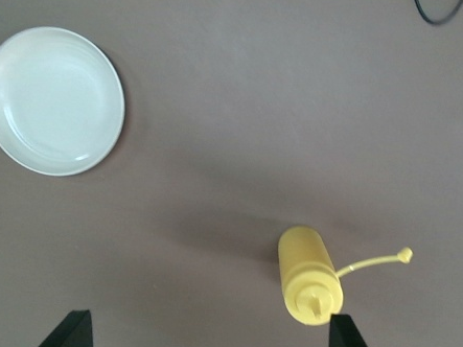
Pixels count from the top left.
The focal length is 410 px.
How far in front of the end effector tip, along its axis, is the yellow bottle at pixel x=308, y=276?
About 254 mm.
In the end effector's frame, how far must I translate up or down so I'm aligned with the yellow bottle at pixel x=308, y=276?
76 mm down.
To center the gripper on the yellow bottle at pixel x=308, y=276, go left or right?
Right.
